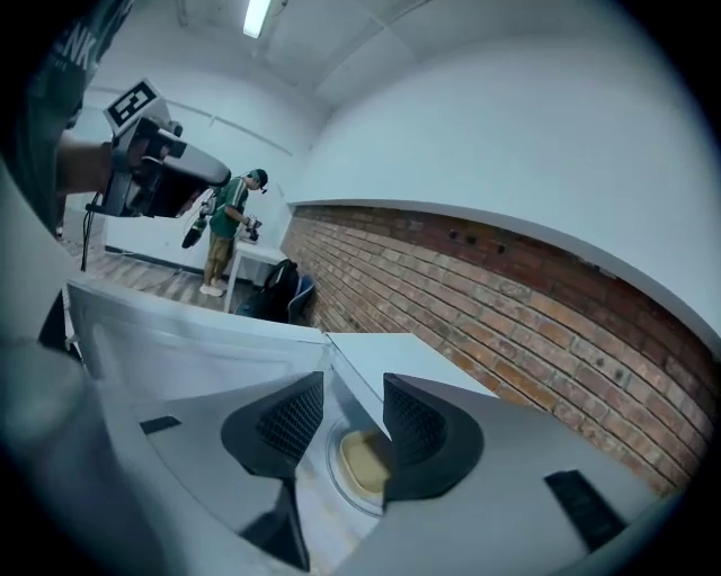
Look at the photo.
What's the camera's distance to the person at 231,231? About 160 centimeters.
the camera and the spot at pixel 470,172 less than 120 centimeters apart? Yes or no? Yes.
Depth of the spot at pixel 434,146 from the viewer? 60 centimeters.
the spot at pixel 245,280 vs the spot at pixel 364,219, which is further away The more distant is the spot at pixel 245,280.
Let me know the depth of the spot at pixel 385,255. Approximately 87 centimeters.
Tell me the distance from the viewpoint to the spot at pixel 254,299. Looks like 121 centimeters.
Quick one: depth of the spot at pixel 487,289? I'd estimate 51 centimeters.
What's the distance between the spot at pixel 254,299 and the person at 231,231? About 103 centimeters apart.
